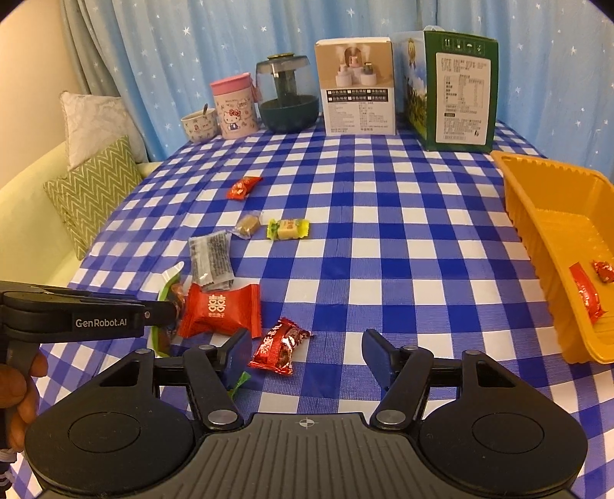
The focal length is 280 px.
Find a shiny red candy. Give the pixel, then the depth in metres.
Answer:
(278, 347), 0.199 metres

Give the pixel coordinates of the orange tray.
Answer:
[557,192]

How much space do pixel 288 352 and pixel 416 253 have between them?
153 millimetres

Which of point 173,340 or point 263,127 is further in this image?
point 263,127

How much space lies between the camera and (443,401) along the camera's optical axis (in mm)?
154

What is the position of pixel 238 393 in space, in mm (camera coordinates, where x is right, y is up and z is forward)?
(-49, -93, 191)

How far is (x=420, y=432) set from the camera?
0.165ft

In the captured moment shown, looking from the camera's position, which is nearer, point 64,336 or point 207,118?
point 64,336

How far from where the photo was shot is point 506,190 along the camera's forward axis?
0.862 feet

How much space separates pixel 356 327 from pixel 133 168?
118.1cm

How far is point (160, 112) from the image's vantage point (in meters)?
0.983

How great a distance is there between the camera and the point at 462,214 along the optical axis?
0.960 feet

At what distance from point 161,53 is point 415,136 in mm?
1022

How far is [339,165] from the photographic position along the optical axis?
39.8cm

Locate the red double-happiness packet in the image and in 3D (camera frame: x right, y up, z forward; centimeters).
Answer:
(219, 307), at (-6.9, -3.3, 21.9)

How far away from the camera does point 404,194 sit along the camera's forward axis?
1.083ft

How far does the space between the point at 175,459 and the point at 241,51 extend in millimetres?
967

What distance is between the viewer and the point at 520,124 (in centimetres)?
54.6

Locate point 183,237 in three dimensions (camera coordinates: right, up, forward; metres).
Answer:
(-0.154, 0.036, 0.336)

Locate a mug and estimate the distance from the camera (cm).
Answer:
(198,123), 56.0 cm

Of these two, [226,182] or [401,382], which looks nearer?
[401,382]
